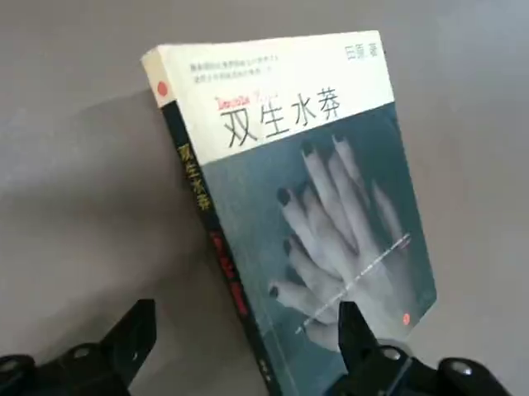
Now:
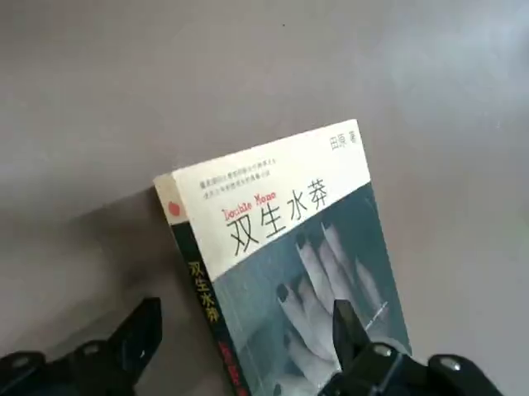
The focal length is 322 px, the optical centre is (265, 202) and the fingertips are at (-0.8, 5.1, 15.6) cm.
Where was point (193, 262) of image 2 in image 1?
[182, 146]
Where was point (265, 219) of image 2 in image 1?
[266, 118]
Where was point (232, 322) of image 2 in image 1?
[225, 213]
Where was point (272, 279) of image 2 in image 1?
[272, 181]
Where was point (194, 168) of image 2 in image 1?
[183, 48]
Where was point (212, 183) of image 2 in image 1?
[203, 68]
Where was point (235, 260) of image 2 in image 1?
[230, 152]
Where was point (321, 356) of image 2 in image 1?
[327, 271]
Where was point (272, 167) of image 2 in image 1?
[274, 65]
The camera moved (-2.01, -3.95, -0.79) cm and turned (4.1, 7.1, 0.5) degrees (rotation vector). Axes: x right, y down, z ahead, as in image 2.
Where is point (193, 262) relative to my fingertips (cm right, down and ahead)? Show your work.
Match in image 1: (182, 146)
Lens distortion: small
With the camera's turn undone = (182, 146) rotated by (-4.1, -7.1, -0.5) degrees = (138, 169)
Disparity in y = 169 - 262 = -93 px
Pixels from centre = 169 - 202 = -33 px
Depth = (focal length * move down - pixels from centre * move ahead) / disparity = (322 * (-3.95) - (-33) * (-0.79)) / (-93) = (-1271.9 - 26.07) / (-93) = -1297.97 / (-93) = 14.0 cm
Right of the camera = (x - centre x) * depth / focal length = (193 - 265) * 14.0 / 322 = -3.1 cm
Down from the camera = (y - centre y) * depth / focal length = (262 - 202) * 14.0 / 322 = 2.6 cm
From the fingertips = (right, down, depth) - fingertips = (-3.1, 2.6, 14.0) - (-0.8, 5.1, 15.6) = (-2.3, -2.5, -1.6) cm
Between the fingers? no
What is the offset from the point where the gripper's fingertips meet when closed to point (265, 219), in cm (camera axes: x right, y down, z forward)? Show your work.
Match in image 1: (266, 118)
Lens distortion: small
With the camera's turn undone = (266, 118) rotated by (-4.1, -7.1, -0.5) degrees = (226, 142)
Disparity in y = 142 - 219 = -77 px
Pixels from centre = 142 - 202 = -60 px
Depth = (focal length * move down - pixels from centre * move ahead) / disparity = (322 * (-3.95) - (-60) * (-0.79)) / (-77) = (-1271.9 - 47.4) / (-77) = -1319.3 / (-77) = 17.1 cm
Right of the camera = (x - centre x) * depth / focal length = (265 - 265) * 17.1 / 322 = 0.0 cm
Down from the camera = (y - centre y) * depth / focal length = (219 - 202) * 17.1 / 322 = 0.9 cm
From the fingertips = (right, down, depth) - fingertips = (0.0, 0.9, 17.1) - (-0.8, 5.1, 15.6) = (0.8, -4.2, 1.5) cm
Between the fingers? no
